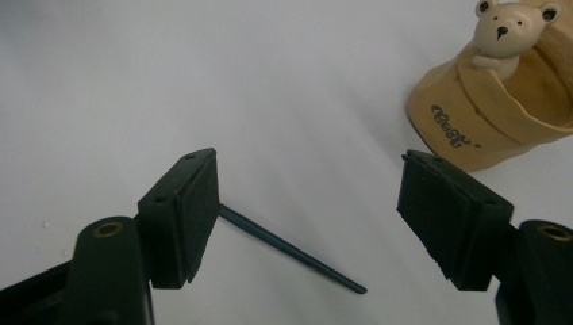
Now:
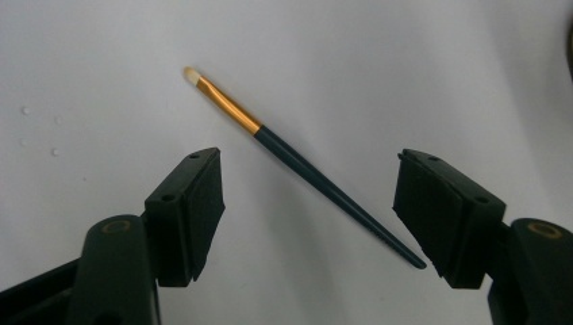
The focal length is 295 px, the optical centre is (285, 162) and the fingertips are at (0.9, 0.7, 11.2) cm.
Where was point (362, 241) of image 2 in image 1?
[311, 280]
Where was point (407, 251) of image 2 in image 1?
[348, 280]
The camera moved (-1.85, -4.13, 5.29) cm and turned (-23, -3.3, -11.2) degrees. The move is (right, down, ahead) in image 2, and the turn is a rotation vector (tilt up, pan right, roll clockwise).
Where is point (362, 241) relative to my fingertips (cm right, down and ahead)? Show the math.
Same point in image 1: (311, 280)
Lens distortion: small
With the camera's turn undone = (311, 280) rotated by (23, 3.3, 11.2) degrees = (315, 161)
Shift in y = 161 − 241 = -80 px
Pixels from centre = 161 − 162 = -1 px
Depth = (focal length × move down − pixels from centre × move ahead) / shift = (295 × (-4.13) − (-1) × 5.29) / (-80) = (-1218.35 − (-5.29)) / (-80) = -1213.06 / (-80) = 15.2 cm
Right of the camera = (x − centre x) × depth / focal length = (362 − 285) × 15.2 / 295 = 4.0 cm
Down from the camera = (y − centre y) × depth / focal length = (241 − 162) × 15.2 / 295 = 4.1 cm
Offset = (right, down, depth) − fingertips = (4.0, 4.1, 15.2) − (0.9, 0.7, 11.2) = (3.1, 3.4, 4.0) cm
Between the fingers? no
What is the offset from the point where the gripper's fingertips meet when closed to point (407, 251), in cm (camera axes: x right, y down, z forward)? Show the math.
Same point in image 1: (348, 280)
Lens distortion: small
With the camera's turn undone = (348, 280) rotated by (23, 3.3, 11.2) degrees = (349, 168)
Shift in y = 168 − 251 = -83 px
Pixels from centre = 168 − 162 = 6 px
Depth = (focal length × move down − pixels from centre × move ahead) / shift = (295 × (-4.13) − 6 × 5.29) / (-83) = (-1218.35 − 31.74) / (-83) = -1250.09 / (-83) = 15.1 cm
Right of the camera = (x − centre x) × depth / focal length = (407 − 285) × 15.1 / 295 = 6.2 cm
Down from the camera = (y − centre y) × depth / focal length = (251 − 162) × 15.1 / 295 = 4.6 cm
Offset = (right, down, depth) − fingertips = (6.2, 4.6, 15.1) − (0.9, 0.7, 11.2) = (5.3, 3.9, 3.9) cm
Between the fingers? no
